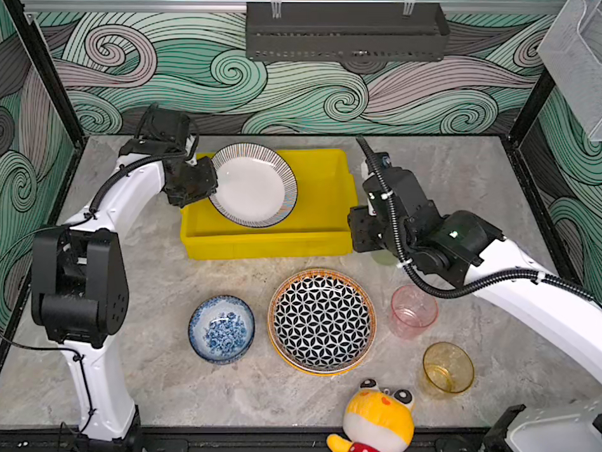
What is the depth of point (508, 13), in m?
1.01
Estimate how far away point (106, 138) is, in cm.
124.3
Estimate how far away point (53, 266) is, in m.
0.52
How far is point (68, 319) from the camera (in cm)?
52.1
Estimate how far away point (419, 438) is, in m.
0.78
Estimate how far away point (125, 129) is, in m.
1.26
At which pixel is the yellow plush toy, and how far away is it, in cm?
(379, 422), 71.8 cm
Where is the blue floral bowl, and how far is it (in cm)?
(222, 329), 85.5 cm
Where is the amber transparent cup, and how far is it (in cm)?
(447, 370), 83.7 cm
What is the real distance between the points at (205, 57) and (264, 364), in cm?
69.2
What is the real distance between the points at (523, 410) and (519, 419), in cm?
2.2
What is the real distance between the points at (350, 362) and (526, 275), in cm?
42.7
